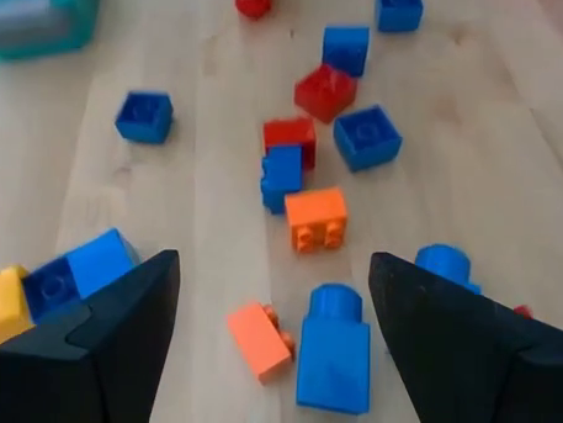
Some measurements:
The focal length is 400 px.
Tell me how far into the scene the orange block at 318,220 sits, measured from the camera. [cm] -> ~21.6 cm
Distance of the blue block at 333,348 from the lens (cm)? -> ~18.3 cm
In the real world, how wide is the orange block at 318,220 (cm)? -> ~3.2 cm
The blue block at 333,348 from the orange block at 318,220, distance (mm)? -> ~67 mm
